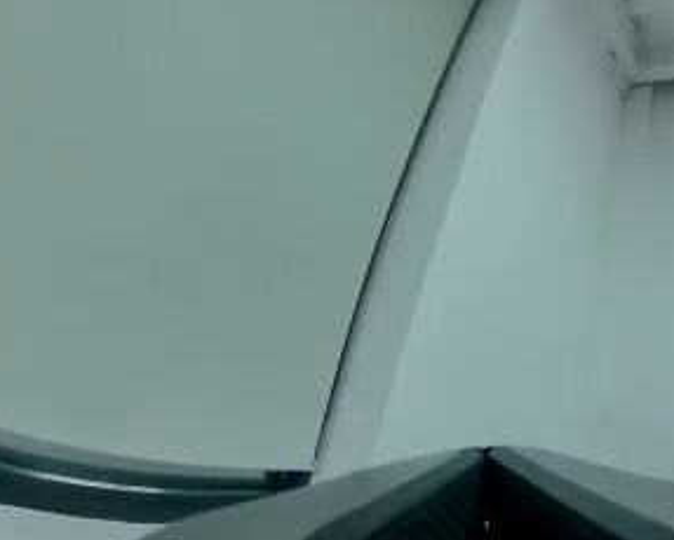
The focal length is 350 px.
Q: Depth to the spot at pixel column 236, row 442, please.
A: about 863 mm
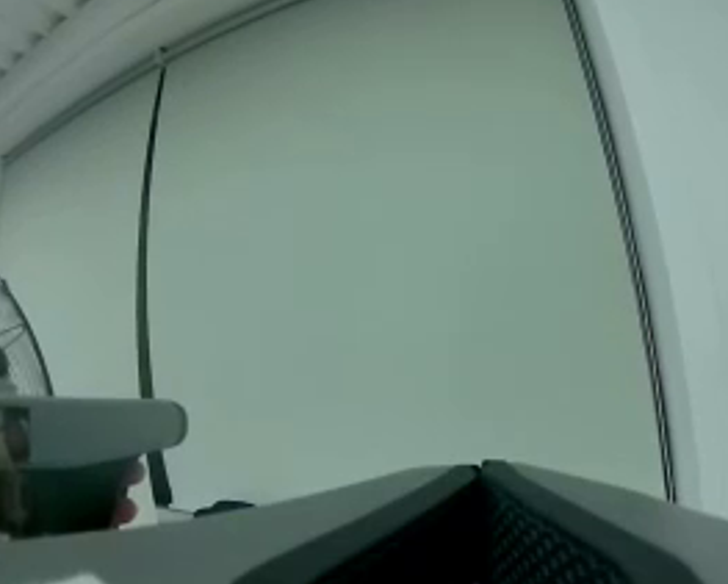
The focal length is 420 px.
Q: Depth to the spot at pixel column 626, row 76, please.
A: about 787 mm
